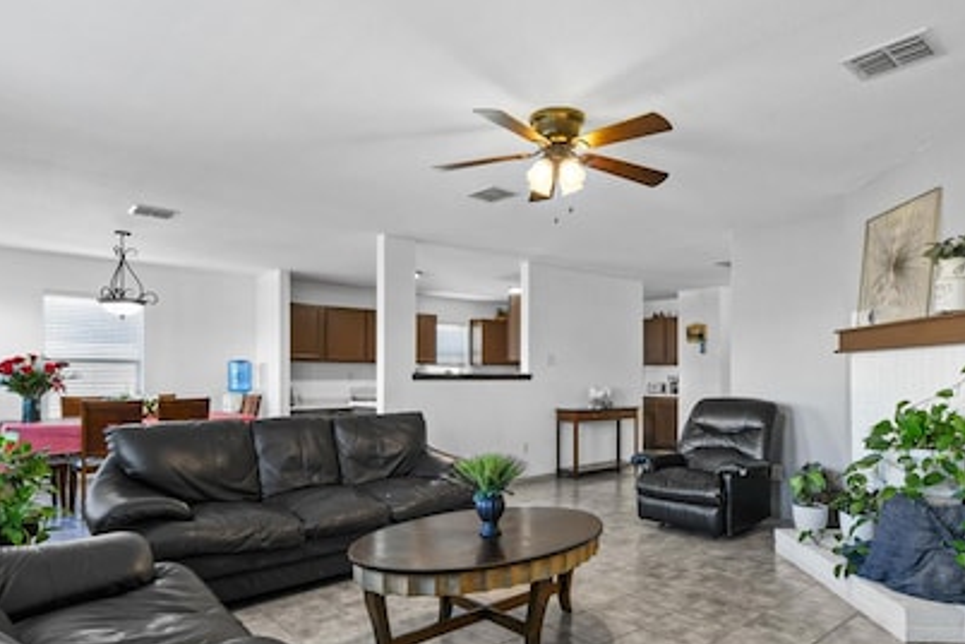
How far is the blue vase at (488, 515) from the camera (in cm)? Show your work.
Edges: (489, 492), (489, 539)
Real span ≈ 19.7 cm
Span in the image = 539 - 492 = 47 px
Focal length ≈ 620 px
Depth = focal length * real span / span in the image = 620 * 19.7 / 47 = 259.9 cm
